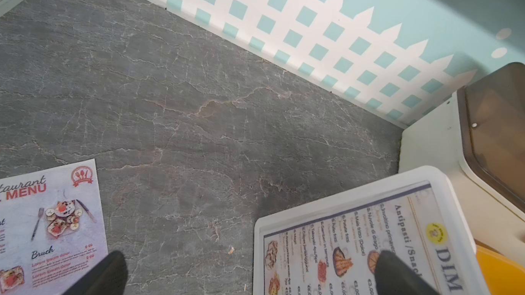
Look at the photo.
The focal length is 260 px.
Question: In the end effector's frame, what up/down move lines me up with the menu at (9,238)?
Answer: Move the gripper 113 millimeters down.

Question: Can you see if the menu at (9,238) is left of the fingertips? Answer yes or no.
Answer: yes

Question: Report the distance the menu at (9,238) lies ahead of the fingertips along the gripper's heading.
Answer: 106 millimeters along the approach axis.

